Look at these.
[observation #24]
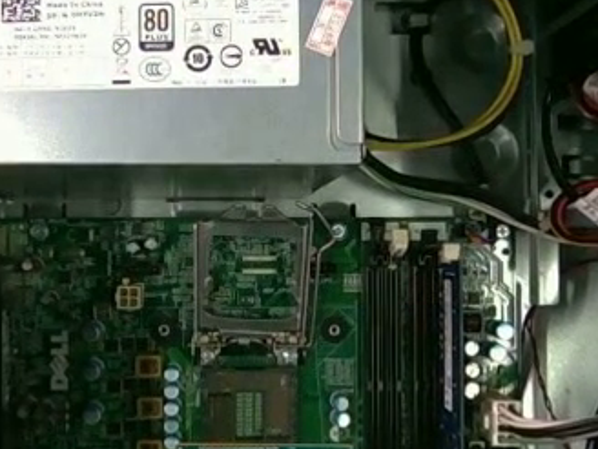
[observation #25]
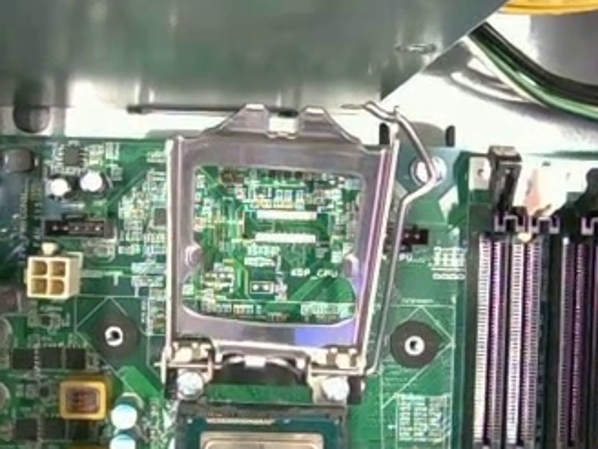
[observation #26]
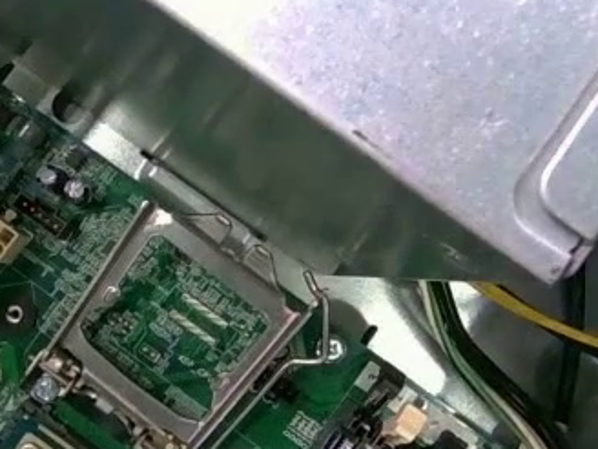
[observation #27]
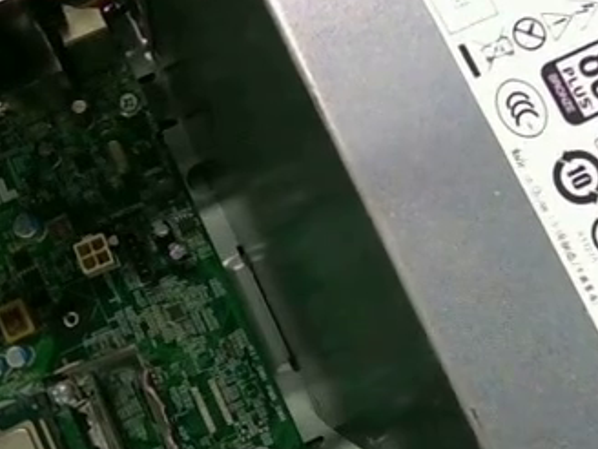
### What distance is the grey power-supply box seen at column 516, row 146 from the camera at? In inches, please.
3.7 in

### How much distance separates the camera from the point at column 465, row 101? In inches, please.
3.7 in

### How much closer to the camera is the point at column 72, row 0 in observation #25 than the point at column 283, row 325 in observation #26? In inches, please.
4.1 in

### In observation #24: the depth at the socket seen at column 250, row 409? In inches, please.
12.4 in

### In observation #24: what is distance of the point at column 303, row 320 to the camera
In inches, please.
12.5 in

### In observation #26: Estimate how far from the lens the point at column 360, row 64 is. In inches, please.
2.5 in

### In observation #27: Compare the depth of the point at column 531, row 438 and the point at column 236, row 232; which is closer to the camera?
the point at column 531, row 438

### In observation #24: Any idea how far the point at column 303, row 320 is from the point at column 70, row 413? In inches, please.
4.4 in

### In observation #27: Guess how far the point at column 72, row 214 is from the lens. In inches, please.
8.8 in

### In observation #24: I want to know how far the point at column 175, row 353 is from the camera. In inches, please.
12.4 in

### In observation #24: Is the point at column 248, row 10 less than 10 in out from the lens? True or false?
true

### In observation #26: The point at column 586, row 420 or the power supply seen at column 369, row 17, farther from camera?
the point at column 586, row 420

